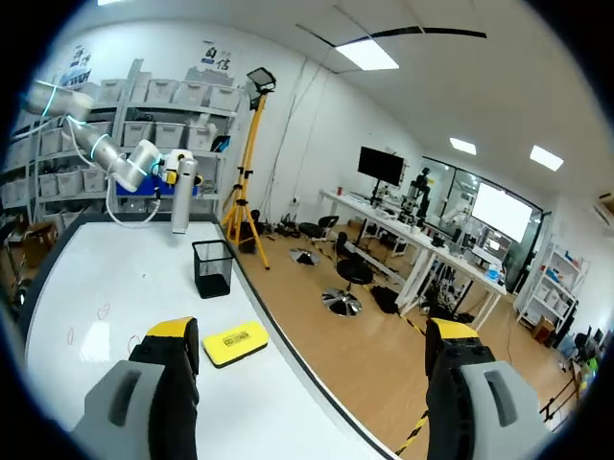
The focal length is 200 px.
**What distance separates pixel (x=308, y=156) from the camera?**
About 2.94 m

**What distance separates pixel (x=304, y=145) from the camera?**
About 2.81 m

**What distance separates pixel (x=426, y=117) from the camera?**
About 2.98 m

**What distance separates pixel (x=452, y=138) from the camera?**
About 3.22 m

